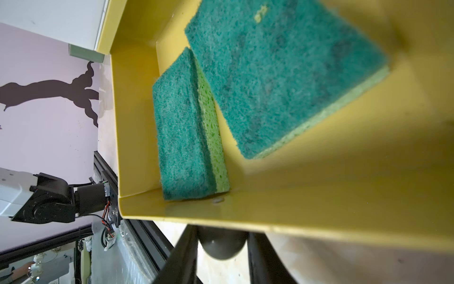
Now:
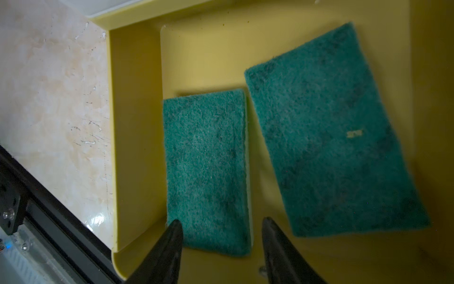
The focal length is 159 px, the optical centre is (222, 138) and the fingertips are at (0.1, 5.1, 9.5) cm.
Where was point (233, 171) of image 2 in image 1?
[189, 117]
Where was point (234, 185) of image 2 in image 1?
[191, 128]
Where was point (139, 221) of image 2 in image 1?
[141, 181]
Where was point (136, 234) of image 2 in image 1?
[137, 190]
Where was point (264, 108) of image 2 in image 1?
[198, 48]
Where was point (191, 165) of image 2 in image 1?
[168, 126]
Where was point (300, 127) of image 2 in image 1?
[223, 44]
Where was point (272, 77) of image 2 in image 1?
[199, 20]
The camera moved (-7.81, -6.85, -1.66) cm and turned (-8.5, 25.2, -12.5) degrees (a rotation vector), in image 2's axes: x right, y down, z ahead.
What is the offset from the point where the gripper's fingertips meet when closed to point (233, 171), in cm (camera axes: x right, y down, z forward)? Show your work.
Same point in image 1: (189, 117)
Lens distortion: small
Corrected for the turn = (189, 117) rotated by (8.5, -25.2, 12.5) degrees = (110, 67)
Disparity in x = 110 - 233 = -123 px
Pixels from centre = 110 - 222 = -112 px
Depth = (focal length · move right - pixels from centre · move ahead) / disparity = (159 · (-7.81) - (-112) · (-1.66)) / (-123) = (-1241.79 - 185.92) / (-123) = -1427.71 / (-123) = 11.6 cm
Right of the camera = (x - centre x) · depth / focal length = (233 - 222) · 11.6 / 159 = 0.8 cm
Down from the camera = (y - centre y) · depth / focal length = (171 - 138) · 11.6 / 159 = 2.4 cm
From the fingertips = (right, down, depth) - fingertips = (0.8, 2.4, 11.6) - (0.1, 5.1, 9.5) = (0.7, -2.7, 2.1) cm
Between the fingers? no
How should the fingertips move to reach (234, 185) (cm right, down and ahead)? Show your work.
Same point in image 1: (191, 128)
Lens distortion: small
Corrected for the turn = (191, 128) rotated by (8.5, -25.2, 12.5) degrees = (111, 82)
Disparity in x = 111 - 234 = -123 px
Pixels from centre = 111 - 222 = -111 px
Depth = (focal length · move right - pixels from centre · move ahead) / disparity = (159 · (-7.81) - (-111) · (-1.66)) / (-123) = (-1241.79 - 184.26) / (-123) = -1426.05 / (-123) = 11.6 cm
Right of the camera ≈ 0.9 cm
Down from the camera ≈ 3.2 cm
From the fingertips = (right, down, depth) - fingertips = (0.9, 3.2, 11.6) - (0.1, 5.1, 9.5) = (0.8, -1.9, 2.1) cm
Between the fingers? no
